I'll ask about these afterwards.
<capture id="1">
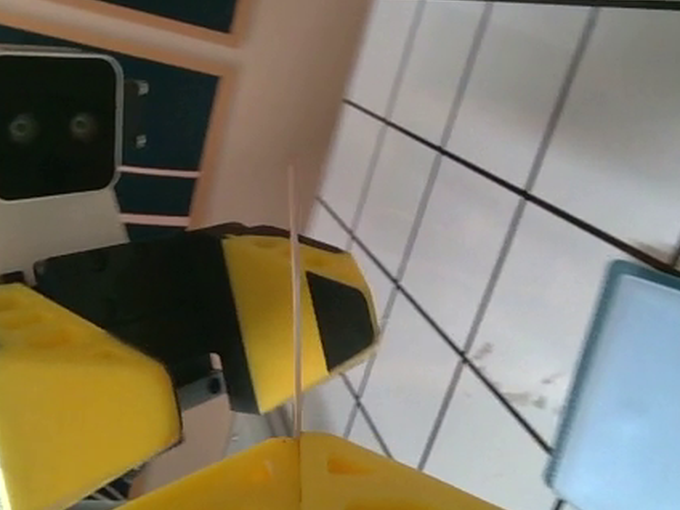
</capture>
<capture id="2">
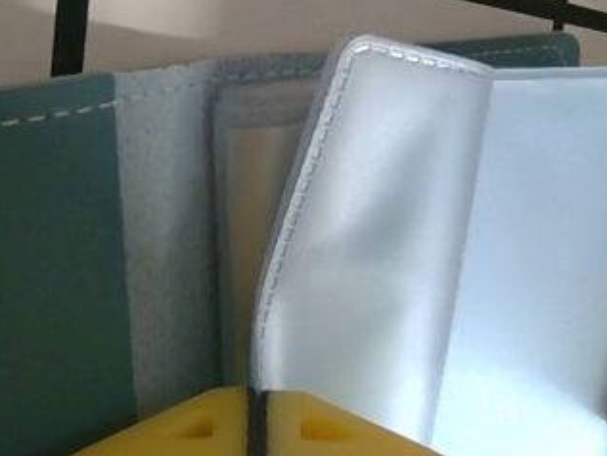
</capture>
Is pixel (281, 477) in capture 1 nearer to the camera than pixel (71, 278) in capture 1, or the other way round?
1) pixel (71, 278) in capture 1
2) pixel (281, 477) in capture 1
2

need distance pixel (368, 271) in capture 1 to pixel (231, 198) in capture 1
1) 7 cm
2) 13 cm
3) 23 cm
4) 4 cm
3

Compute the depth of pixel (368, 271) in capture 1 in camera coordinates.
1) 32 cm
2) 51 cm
2

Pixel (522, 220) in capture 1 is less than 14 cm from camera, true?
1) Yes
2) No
2

